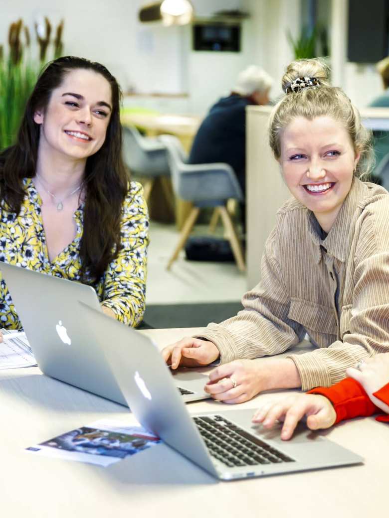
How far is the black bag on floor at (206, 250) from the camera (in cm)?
593.4
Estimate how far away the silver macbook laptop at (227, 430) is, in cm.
103.8
